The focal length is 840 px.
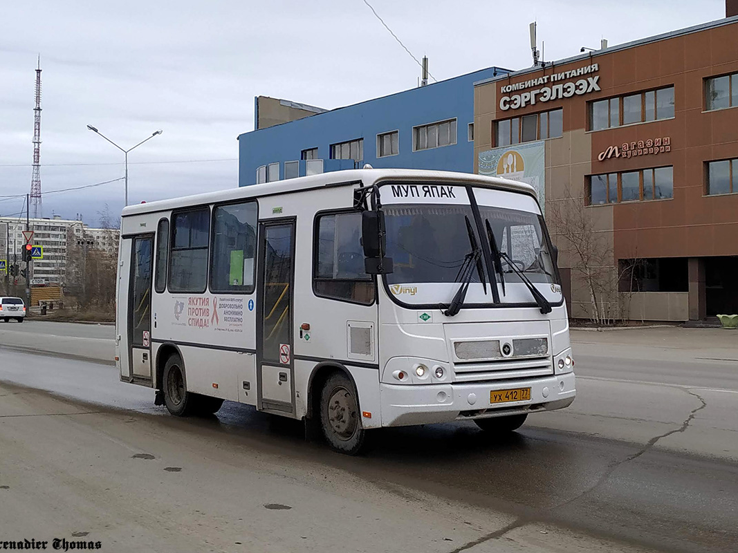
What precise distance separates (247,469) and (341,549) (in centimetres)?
265

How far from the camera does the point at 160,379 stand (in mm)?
11660

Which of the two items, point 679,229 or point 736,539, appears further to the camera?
point 679,229

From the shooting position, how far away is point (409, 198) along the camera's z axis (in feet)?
26.7

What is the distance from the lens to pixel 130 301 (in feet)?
40.5

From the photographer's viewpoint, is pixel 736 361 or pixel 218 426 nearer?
pixel 218 426

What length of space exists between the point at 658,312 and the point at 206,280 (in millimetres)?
30045

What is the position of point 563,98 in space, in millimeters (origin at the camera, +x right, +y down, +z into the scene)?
(9191, -8422, 39684)

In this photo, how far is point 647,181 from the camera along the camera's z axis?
36.7 meters

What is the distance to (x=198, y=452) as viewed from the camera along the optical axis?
28.7 feet

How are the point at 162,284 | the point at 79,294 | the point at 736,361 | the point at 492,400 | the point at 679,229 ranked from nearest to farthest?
the point at 492,400 < the point at 162,284 < the point at 736,361 < the point at 679,229 < the point at 79,294

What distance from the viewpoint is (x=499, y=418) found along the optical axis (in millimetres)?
9417

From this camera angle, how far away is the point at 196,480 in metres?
7.40

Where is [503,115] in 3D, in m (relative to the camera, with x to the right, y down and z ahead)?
(6.80, -8.15, 42.56)

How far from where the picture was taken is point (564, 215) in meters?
39.5

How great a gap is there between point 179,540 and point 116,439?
4.19 m

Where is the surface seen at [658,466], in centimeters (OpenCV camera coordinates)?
(264, 174, 765)

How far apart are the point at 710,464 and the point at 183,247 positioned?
6.84 meters

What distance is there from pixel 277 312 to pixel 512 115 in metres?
35.0

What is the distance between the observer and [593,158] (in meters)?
38.6

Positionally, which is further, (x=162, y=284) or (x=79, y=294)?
(x=79, y=294)

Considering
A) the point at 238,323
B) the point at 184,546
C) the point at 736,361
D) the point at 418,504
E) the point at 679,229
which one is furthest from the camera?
the point at 679,229

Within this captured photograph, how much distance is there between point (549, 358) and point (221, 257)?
4195mm
